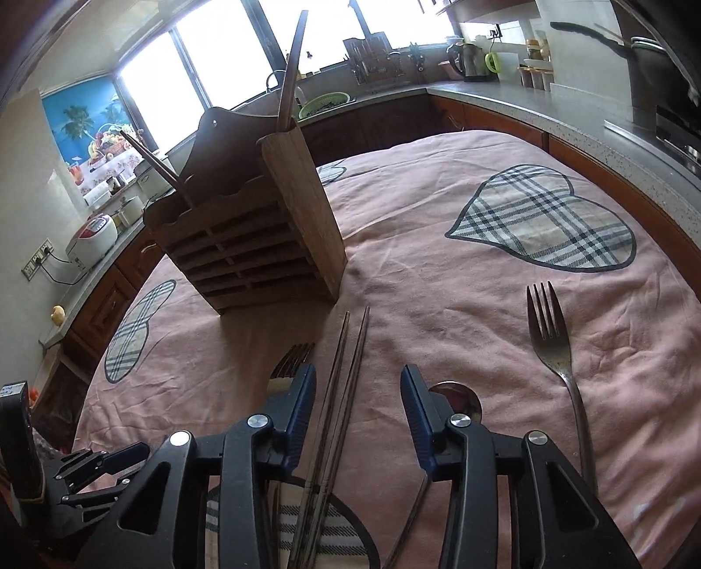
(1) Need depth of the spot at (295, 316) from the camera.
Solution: 219 millimetres.
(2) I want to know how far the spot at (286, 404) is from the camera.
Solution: 88 millimetres.
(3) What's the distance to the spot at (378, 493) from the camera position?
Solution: 111 millimetres.
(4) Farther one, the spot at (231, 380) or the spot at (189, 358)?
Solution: The spot at (189, 358).
